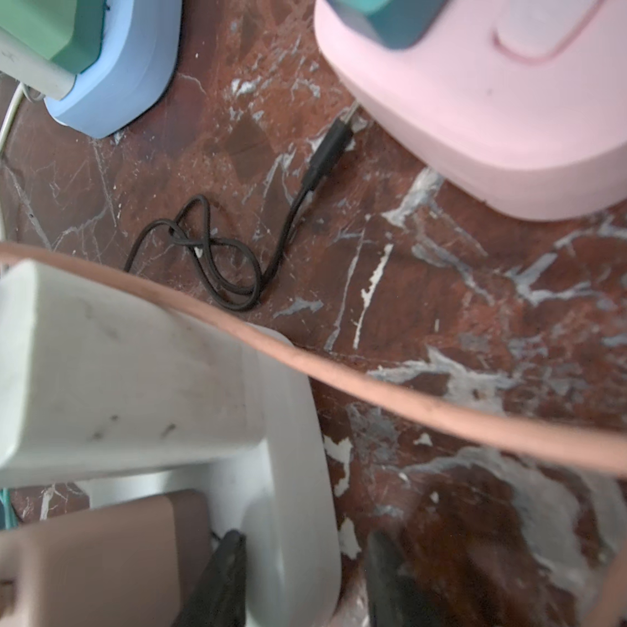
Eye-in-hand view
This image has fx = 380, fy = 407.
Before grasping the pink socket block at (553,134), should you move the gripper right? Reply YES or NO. YES
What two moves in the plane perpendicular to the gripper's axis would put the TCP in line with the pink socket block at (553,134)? 46 mm right, then 87 mm up
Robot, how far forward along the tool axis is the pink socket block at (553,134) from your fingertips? 13 mm
